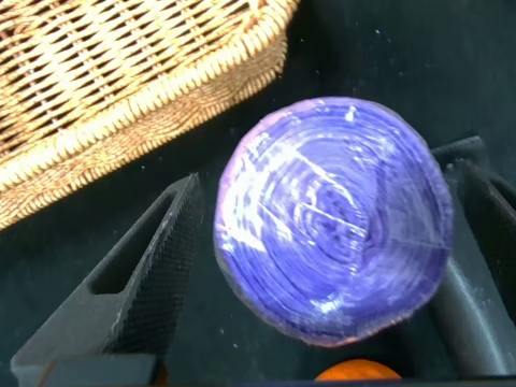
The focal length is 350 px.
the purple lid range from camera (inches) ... 3.3
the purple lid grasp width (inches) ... 2.5
